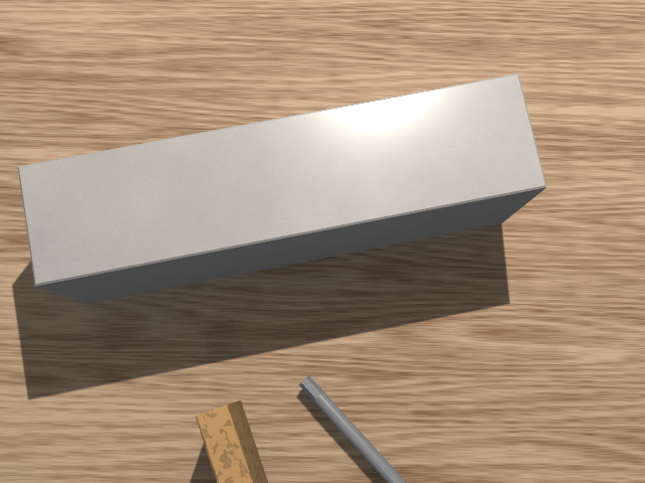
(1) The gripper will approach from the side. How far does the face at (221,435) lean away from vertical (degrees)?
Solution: 90
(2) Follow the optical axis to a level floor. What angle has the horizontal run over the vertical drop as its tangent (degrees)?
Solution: 9
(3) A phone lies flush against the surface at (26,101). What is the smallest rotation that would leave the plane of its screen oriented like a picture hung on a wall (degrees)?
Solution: 90
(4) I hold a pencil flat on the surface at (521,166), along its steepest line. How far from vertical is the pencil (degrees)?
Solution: 90
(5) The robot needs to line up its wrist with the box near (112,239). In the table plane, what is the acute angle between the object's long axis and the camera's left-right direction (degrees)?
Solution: 11
